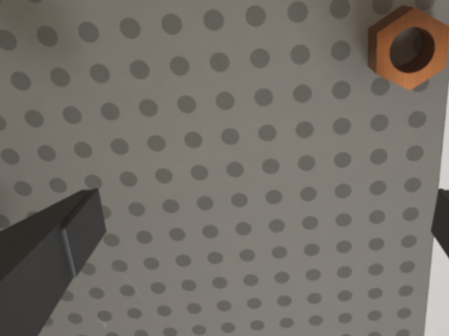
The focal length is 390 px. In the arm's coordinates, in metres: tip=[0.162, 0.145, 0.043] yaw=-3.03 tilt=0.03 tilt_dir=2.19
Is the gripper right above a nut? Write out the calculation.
Nut: at (425, 56)
Where the gripper would land: (266, 142)
Gap right in the image ≈ 0.061 m
Gap up in the image ≈ 0.038 m
Image right, in the arm's axes = (cos(yaw), sin(yaw)) = (cos(-3.03), sin(-3.03)) = (-0.994, -0.111)
Image up, in the arm's axes = (-sin(yaw), cos(yaw)) = (0.111, -0.994)
Move = gap right · image right + gap up · image up = 0.061 · (-0.994, -0.111) + 0.038 · (0.111, -0.994) = (-0.056, -0.045) m
Goal = tip + move = (0.162, 0.145) + (-0.056, -0.045) = (0.106, 0.100) m
Distance to move = √((-0.056)² + (-0.045)²) = 0.072 m
Lined up (within 0.02 m)? 0.072 ≥ 0.02, so no
